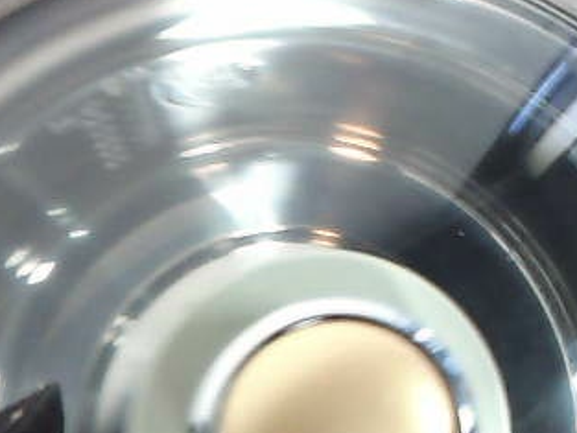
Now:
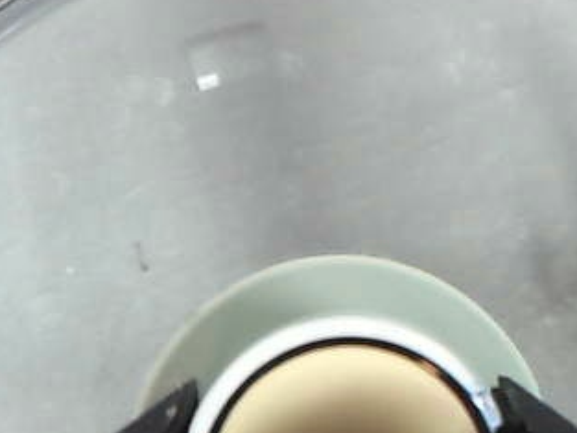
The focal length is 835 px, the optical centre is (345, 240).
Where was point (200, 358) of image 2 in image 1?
moved
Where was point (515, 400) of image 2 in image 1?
on the gripper
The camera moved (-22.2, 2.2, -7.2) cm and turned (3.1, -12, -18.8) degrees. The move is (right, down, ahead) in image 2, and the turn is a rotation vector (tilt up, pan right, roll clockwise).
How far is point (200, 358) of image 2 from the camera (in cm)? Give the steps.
In image 1: it moved, so can't triangulate
Estimated depth ≈ 12.5 cm
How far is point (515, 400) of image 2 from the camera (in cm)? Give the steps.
In image 1: it moves with the camera, so can't triangulate
Estimated depth ≈ 11.9 cm
